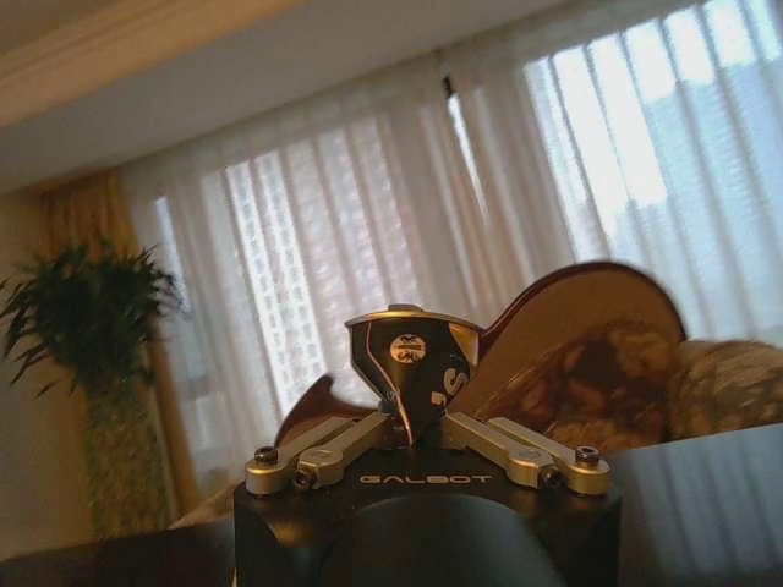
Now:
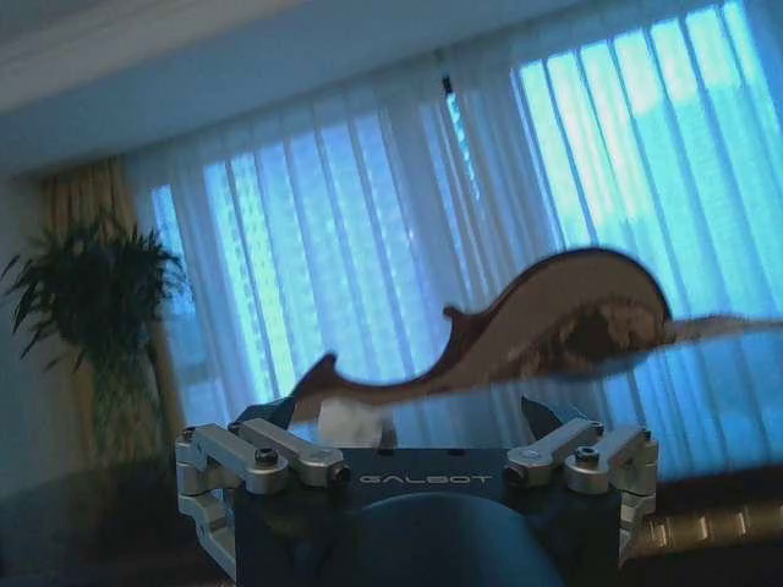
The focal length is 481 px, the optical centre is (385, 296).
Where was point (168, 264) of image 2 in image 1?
[161, 283]
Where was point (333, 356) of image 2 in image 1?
[330, 378]
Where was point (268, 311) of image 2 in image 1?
[268, 327]
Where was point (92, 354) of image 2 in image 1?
[84, 379]
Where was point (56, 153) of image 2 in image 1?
[49, 170]
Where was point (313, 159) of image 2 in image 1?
[310, 167]
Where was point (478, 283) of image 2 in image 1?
[484, 295]
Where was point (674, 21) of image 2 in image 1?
[690, 9]
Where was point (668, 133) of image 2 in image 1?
[685, 131]
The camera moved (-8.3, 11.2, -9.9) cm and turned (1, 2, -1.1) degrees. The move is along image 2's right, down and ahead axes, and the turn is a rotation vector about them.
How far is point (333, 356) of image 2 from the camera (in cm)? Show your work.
In image 1: (330, 378)
Lens distortion: small
With the camera's turn undone = (330, 378) rotated by (-1, -2, 1.1) degrees = (311, 386)
Shift in y = 386 - 356 = 30 px
Pixels from centre = 386 - 296 = 90 px
Depth = (focal length × move down - pixels from centre × move ahead) / shift = (481 × 11.2 - 90 × (-9.9)) / 30 = (5387.2 - (-891)) / 30 = 6278.2 / 30 = 209.3 cm
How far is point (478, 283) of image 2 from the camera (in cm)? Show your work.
In image 1: (484, 295)
Lens distortion: small
With the camera's turn undone = (484, 295) rotated by (-1, -2, 1.1) degrees = (467, 305)
Shift in y = 305 - 283 = 22 px
Pixels from centre = 305 - 296 = 9 px
Depth = (focal length × move down - pixels from centre × move ahead) / shift = (481 × 11.2 - 9 × (-9.9)) / 22 = (5387.2 - (-89.1)) / 22 = 5476.3 / 22 = 248.9 cm
